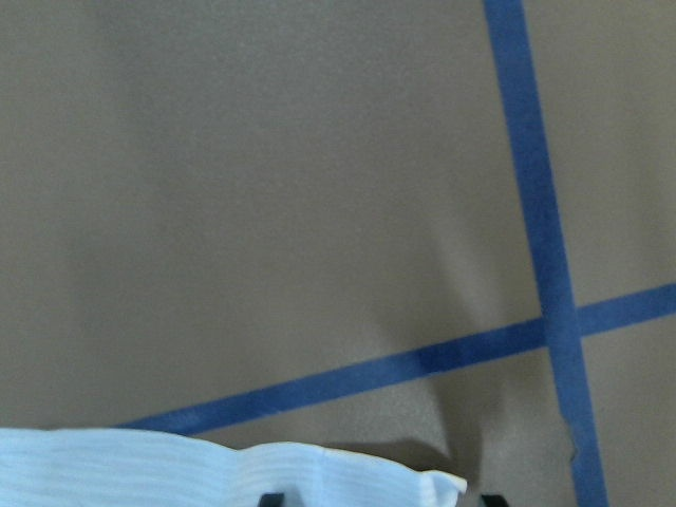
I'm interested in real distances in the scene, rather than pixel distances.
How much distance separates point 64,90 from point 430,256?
0.375ft

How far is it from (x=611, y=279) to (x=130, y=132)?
0.148 m

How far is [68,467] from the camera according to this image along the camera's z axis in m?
0.159

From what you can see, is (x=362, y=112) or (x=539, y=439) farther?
(x=539, y=439)

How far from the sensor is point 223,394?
156 millimetres

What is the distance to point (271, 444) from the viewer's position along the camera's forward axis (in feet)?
0.517

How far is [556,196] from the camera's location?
142mm

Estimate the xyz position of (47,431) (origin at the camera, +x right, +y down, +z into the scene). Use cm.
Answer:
(-9.5, 5.8, 15.7)

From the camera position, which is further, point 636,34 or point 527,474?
point 527,474

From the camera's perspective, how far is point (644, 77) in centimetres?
13.5

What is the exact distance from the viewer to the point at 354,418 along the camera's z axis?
0.158 metres

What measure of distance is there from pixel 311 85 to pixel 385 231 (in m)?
0.046

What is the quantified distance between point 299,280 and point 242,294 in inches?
0.71

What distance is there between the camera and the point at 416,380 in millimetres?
154

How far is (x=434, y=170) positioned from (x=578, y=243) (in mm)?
48

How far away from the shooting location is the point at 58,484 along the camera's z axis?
0.160 meters

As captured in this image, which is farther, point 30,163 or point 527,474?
point 527,474

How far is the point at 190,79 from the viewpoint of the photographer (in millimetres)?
135

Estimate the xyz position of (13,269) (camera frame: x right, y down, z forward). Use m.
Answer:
(-0.098, 0.005, 0.147)

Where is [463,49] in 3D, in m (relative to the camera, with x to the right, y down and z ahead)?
(0.034, -0.055, 0.133)

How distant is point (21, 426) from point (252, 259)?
0.096 metres
